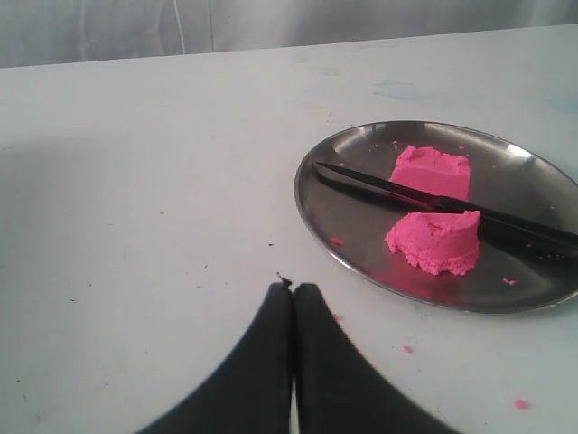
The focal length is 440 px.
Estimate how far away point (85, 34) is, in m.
0.676
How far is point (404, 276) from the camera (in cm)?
33.6
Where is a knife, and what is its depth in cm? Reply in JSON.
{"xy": [507, 228], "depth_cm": 36.6}
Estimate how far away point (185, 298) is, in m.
0.308
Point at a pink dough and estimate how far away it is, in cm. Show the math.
Pixel: (430, 171)
Endpoints: (396, 161), (468, 180)
Size in pixels = √((468 - 396)² + (180 - 161)²) = 74 px
Real size ≈ 6.4 cm
Distance from the camera = focal length × real size / size in pixels = 440 × 6.4 / 74 = 38.1 cm
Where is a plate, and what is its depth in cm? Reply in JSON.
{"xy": [512, 181], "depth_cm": 43.6}
